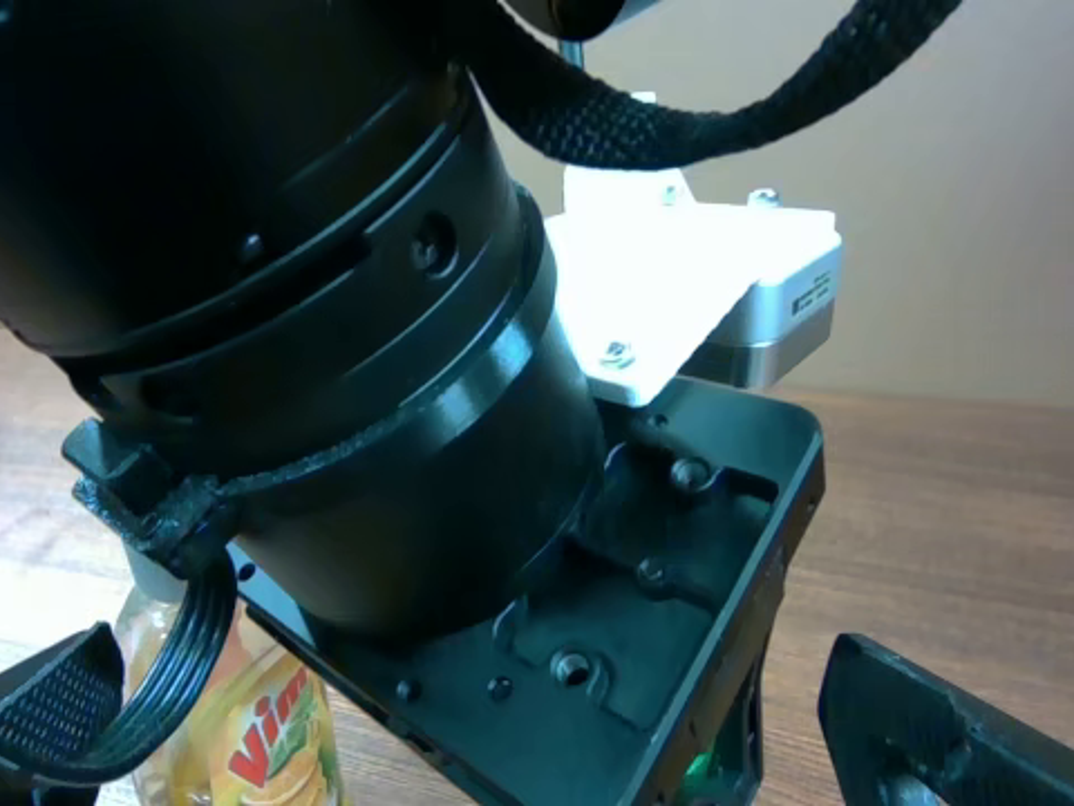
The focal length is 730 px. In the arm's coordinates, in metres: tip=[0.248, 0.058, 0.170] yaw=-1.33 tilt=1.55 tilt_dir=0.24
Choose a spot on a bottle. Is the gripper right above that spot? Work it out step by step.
Bottle: at (247, 753)
Spot straight below the gripper: (469, 668)
Gap right in the picture ≈ -0.064 m
Gap up in the picture ≈ 0.064 m (as if seen from straight overhead; perspective puts the point's pixel below the landing spot)
Picture right, in the arm's axes = (cos(yaw), sin(yaw)) = (cos(-1.33), sin(-1.33)) = (0.238, -0.971)
Picture up, in the arm's axes = (-sin(yaw), cos(yaw)) = (0.971, 0.238)
Move = gap right × picture right + gap up × picture up = -0.064 × (0.238, -0.971) + 0.064 × (0.971, 0.238) = (0.047, 0.077) m
Goal = tip + move = (0.248, 0.058) + (0.047, 0.077) = (0.295, 0.135) m
Distance to move = √(0.047² + 0.077²) = 0.090 m
Lined up (within 0.02 m)? 0.090 ≥ 0.02, so no
